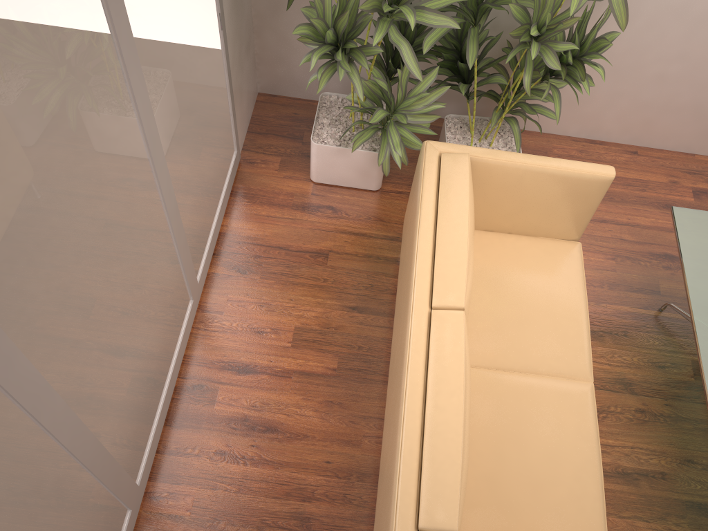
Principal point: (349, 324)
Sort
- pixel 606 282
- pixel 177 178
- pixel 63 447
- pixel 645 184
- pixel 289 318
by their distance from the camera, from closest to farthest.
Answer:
1. pixel 63 447
2. pixel 177 178
3. pixel 289 318
4. pixel 606 282
5. pixel 645 184

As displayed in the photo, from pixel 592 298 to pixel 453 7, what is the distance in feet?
5.41

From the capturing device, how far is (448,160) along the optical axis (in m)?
2.62

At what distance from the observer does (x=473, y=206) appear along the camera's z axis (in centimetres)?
254

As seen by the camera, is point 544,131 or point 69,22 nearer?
point 69,22

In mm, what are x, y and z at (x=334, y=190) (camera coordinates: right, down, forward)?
(-85, -786, 3574)

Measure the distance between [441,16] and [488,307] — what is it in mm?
1217

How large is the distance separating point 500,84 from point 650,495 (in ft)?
7.24

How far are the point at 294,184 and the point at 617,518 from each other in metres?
2.42

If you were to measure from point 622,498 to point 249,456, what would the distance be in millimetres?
1711

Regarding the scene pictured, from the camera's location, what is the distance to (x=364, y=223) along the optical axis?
11.4 ft

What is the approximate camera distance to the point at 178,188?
8.32 ft

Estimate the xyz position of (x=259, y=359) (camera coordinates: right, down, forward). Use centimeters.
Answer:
(-44, 17, 300)

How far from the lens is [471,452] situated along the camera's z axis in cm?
242

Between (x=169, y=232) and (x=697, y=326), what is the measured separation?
226 centimetres

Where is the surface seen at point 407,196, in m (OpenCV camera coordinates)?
(0.34, -0.75, 3.59)

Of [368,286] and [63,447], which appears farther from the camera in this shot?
[368,286]

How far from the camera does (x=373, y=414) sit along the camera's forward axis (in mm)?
2901

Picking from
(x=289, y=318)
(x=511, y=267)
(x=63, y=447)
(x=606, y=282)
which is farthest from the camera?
(x=606, y=282)

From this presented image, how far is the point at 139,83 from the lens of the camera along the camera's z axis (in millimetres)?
1955

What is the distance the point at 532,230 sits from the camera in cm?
297

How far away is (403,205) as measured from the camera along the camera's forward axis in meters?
3.56

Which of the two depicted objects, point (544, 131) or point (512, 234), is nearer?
point (512, 234)
